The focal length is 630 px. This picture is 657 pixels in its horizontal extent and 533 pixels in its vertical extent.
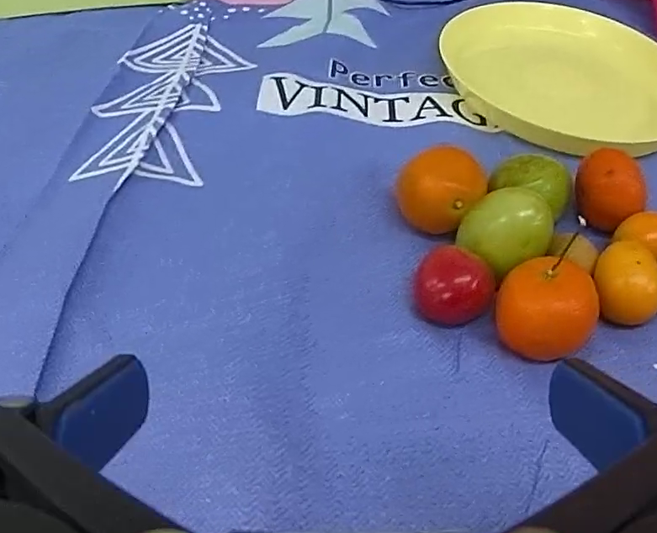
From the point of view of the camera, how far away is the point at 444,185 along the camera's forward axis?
277 millimetres

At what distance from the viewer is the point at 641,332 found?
0.241 meters

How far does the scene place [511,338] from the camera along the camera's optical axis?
0.230m

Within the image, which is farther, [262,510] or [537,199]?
[537,199]

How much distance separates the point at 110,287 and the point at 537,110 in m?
0.270

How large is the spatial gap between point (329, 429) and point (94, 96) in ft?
0.904

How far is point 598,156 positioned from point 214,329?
0.196m

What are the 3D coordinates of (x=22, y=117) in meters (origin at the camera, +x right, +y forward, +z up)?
(-0.198, 0.361, 0.092)

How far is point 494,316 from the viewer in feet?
0.824

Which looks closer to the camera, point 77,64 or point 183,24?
point 77,64

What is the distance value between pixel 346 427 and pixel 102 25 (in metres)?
0.396

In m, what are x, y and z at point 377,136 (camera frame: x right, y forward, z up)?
(0.028, 0.353, 0.074)

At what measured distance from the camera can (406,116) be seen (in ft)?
1.212

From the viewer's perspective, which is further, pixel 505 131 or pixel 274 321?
pixel 505 131

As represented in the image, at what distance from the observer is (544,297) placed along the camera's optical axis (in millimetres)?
223

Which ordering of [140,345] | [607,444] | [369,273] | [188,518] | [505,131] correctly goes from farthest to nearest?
[505,131], [369,273], [140,345], [188,518], [607,444]

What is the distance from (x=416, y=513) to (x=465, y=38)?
335 mm

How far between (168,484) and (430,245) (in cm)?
15.7

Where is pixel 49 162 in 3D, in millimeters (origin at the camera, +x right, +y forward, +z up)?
(-158, 325, 56)

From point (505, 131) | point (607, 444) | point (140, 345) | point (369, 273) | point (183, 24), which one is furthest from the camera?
point (183, 24)

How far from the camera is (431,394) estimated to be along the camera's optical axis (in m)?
0.226

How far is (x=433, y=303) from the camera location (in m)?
0.243

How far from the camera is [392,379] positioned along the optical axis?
0.758 ft
